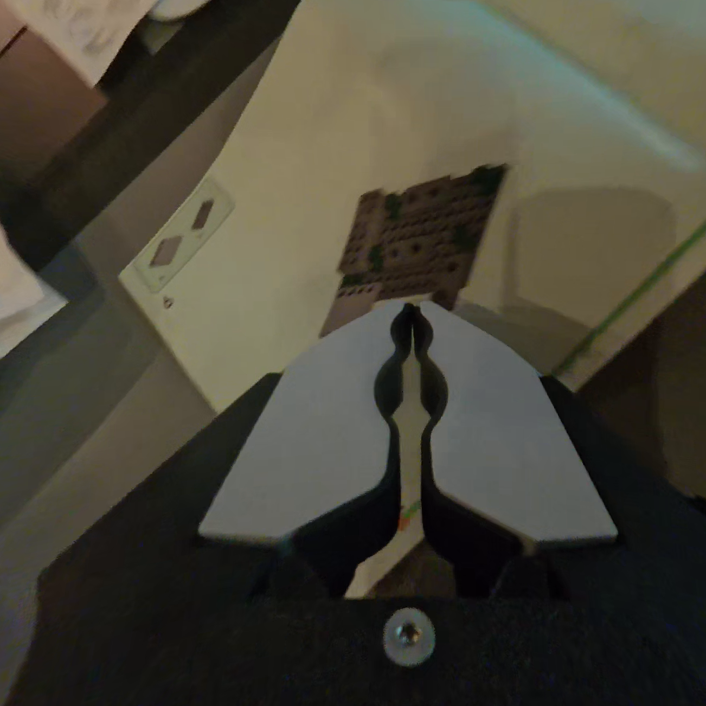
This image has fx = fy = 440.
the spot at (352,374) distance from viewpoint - 9.6 cm
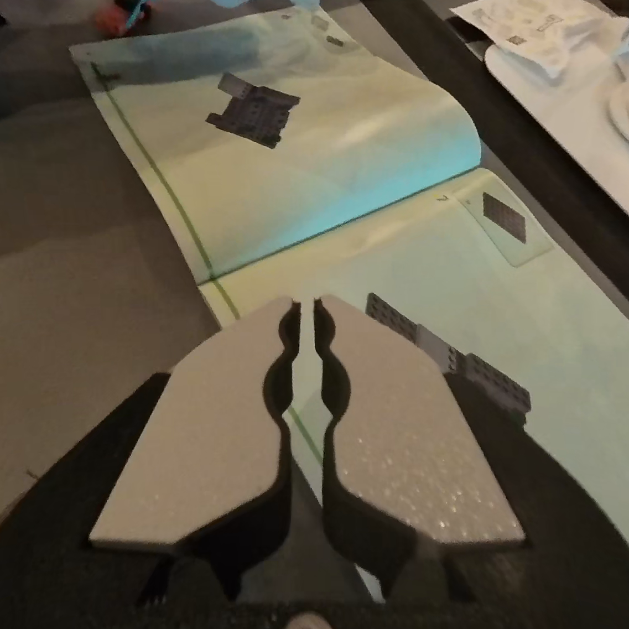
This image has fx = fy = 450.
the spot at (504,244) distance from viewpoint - 23.5 cm
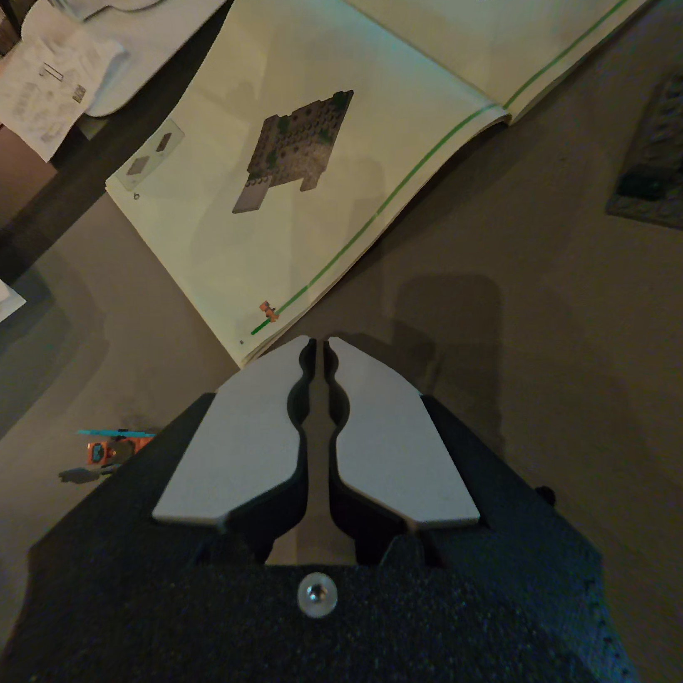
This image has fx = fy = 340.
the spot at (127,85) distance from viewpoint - 24.8 cm
